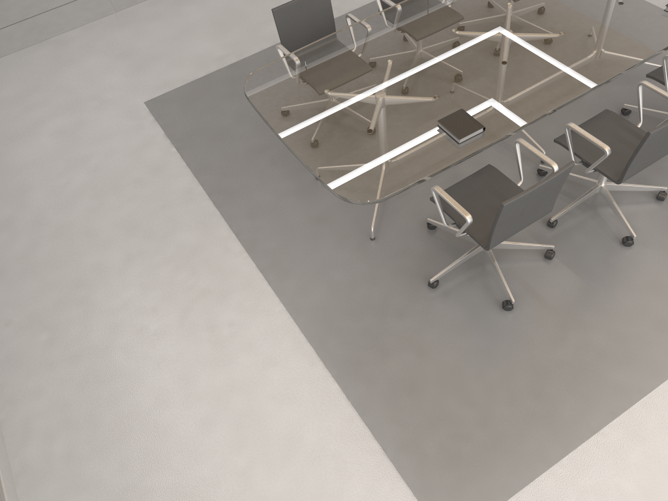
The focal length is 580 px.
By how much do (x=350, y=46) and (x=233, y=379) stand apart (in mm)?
2050

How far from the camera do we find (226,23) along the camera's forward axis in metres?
5.19

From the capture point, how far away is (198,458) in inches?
109

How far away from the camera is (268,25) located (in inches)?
200

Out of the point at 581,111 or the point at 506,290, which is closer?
the point at 506,290

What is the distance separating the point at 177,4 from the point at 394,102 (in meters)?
3.38

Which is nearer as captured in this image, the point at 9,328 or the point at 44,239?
the point at 9,328

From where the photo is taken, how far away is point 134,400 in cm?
300

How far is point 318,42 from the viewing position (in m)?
3.55

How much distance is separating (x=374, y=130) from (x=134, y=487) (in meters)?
2.10

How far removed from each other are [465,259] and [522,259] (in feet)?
1.11

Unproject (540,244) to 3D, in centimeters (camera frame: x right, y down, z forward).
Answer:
(114, -3, 320)

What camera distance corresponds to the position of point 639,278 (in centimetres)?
310

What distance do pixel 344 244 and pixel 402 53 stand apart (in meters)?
1.17

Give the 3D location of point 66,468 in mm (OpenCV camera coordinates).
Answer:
(-1298, 1060, 2811)

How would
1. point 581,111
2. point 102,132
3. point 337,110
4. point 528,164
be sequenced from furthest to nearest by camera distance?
point 102,132 → point 581,111 → point 528,164 → point 337,110

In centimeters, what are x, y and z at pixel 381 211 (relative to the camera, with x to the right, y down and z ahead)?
(30, -24, 360)

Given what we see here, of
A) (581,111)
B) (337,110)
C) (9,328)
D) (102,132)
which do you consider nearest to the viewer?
(337,110)

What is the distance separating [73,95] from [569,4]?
12.5 feet

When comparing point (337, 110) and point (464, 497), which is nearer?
point (464, 497)

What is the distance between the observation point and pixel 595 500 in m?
2.46

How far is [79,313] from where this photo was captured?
3381 millimetres

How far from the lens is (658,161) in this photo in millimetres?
3603
